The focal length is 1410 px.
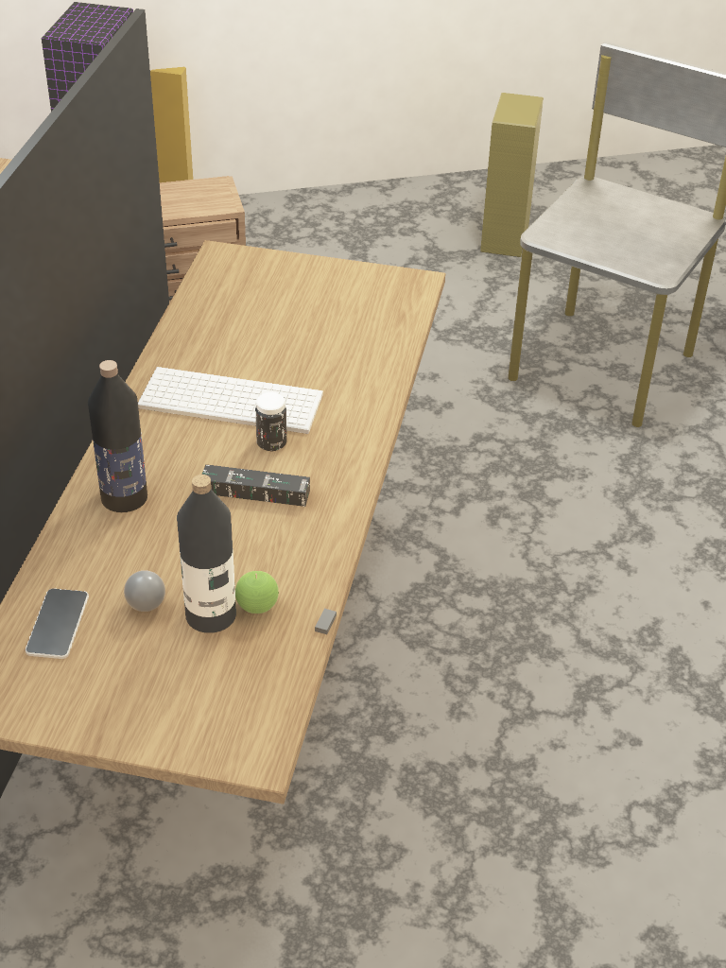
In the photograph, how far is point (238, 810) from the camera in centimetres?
289.8

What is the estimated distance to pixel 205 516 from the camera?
2.262 m

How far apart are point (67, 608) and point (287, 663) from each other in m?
0.402

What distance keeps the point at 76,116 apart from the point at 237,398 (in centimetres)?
63.3

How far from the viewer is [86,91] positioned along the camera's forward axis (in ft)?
9.075

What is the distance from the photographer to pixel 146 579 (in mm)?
2417

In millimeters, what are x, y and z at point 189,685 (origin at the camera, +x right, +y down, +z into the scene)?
(-287, 334, 2335)

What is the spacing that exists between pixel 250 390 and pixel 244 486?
31.3 centimetres

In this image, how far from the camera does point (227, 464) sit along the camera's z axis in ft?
9.033

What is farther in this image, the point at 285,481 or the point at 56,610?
the point at 285,481

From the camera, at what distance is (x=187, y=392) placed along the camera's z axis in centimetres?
289.2

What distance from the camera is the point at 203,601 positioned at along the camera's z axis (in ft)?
7.781

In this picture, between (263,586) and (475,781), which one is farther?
(475,781)

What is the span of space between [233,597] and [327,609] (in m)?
0.166

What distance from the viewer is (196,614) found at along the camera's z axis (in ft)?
7.874

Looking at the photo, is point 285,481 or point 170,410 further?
point 170,410

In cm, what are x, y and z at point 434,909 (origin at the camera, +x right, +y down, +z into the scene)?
(13.8, 82.6, 273.7)

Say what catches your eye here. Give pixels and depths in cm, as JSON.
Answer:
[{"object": "box", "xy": [258, 485], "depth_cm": 265.5}, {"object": "block", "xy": [325, 621], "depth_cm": 243.4}]
